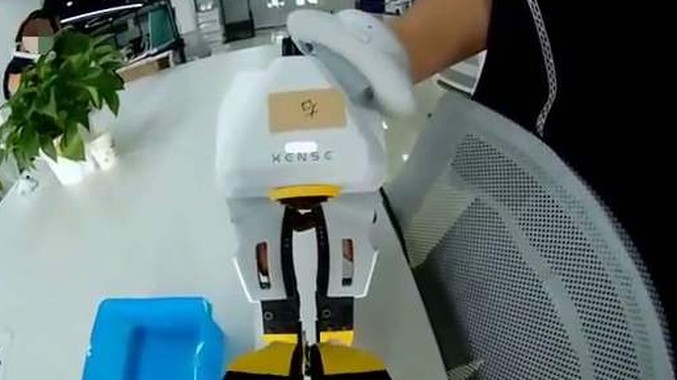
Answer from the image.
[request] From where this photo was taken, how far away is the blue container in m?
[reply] 0.216
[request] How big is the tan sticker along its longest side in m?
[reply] 0.024
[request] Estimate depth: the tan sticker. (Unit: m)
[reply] 0.085
